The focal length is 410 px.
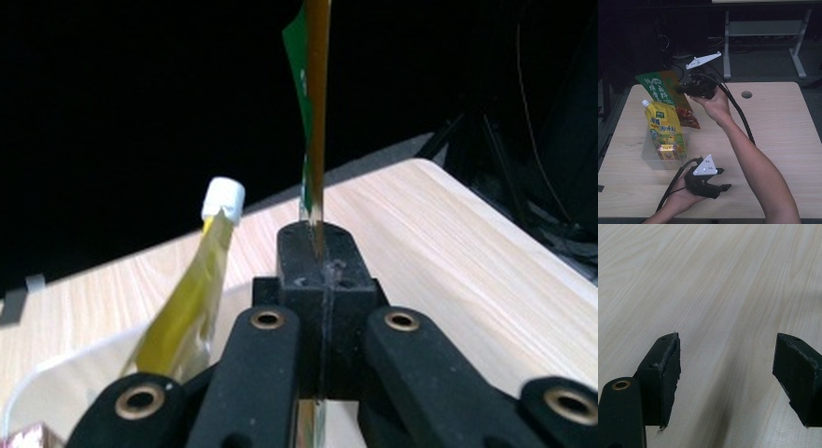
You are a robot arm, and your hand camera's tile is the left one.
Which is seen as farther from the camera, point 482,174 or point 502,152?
point 482,174

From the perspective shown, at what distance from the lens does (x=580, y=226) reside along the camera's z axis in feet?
4.278

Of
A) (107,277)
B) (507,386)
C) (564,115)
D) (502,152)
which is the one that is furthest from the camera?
(502,152)

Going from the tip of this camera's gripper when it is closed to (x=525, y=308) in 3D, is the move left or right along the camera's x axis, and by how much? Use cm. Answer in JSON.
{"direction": "right", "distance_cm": 20.0}

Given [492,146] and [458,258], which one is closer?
[458,258]

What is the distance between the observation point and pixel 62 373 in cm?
25.7

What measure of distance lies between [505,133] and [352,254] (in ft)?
4.673

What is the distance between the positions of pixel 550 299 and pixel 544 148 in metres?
1.073

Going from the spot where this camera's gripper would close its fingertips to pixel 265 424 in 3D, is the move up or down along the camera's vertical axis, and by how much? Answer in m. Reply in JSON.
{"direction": "down", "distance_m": 0.018}

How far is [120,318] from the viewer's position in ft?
1.259

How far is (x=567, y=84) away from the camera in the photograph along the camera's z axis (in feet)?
3.765

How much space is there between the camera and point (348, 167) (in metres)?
1.378

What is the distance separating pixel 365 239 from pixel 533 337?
6.85 inches

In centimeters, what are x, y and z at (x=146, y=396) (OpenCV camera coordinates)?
(-2.2, 2.5, 5.7)

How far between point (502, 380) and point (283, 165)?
86.8 cm

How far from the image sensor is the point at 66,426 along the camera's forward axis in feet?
0.893

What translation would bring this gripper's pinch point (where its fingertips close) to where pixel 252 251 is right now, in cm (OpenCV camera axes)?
(-5.1, 2.3, 32.8)

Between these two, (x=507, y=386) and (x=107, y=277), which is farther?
(x=107, y=277)

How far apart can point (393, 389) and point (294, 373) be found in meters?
0.015

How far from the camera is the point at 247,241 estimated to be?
1.478ft

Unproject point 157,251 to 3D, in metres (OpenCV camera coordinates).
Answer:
(-0.159, 0.031, 0.448)

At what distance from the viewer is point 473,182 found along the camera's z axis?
59.03 inches

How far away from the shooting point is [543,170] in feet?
4.247

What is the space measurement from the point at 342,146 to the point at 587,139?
2.194 feet

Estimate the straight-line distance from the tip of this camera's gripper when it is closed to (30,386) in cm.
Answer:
23.6

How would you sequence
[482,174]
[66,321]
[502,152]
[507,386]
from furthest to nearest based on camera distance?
1. [482,174]
2. [502,152]
3. [66,321]
4. [507,386]

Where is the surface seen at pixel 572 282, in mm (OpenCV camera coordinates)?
(253, 55, 393)
